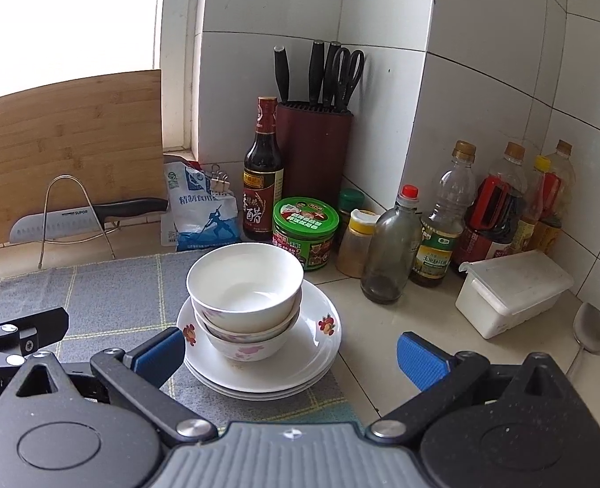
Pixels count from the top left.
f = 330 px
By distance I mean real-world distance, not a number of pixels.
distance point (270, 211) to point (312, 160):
0.11 meters
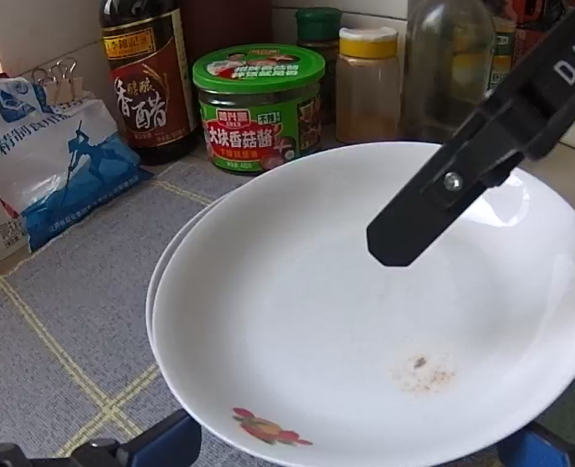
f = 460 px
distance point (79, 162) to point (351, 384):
0.27 meters
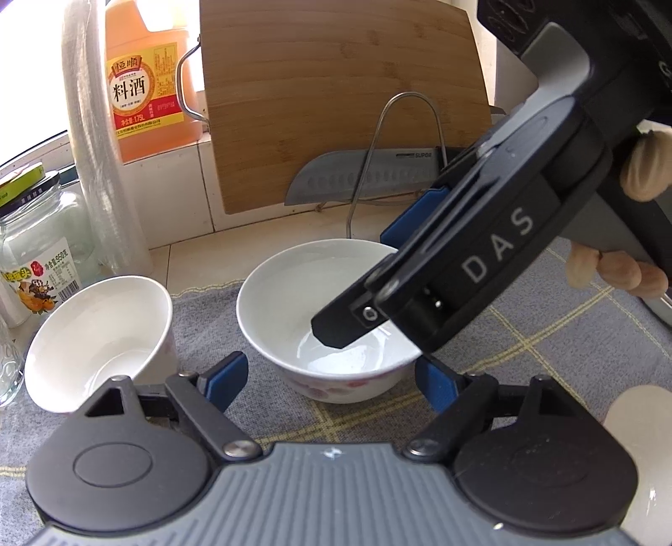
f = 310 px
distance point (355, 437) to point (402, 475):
0.11 meters
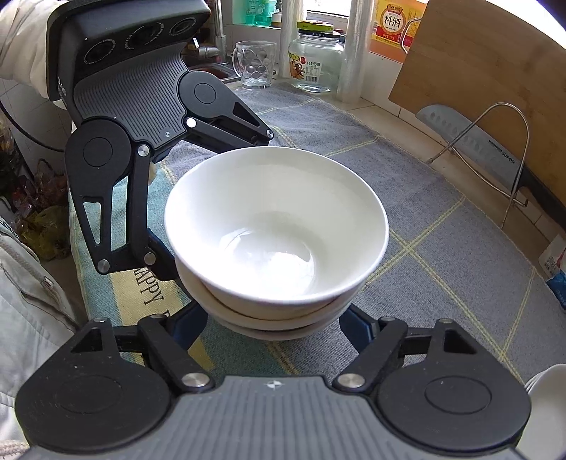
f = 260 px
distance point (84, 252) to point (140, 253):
0.14 meters
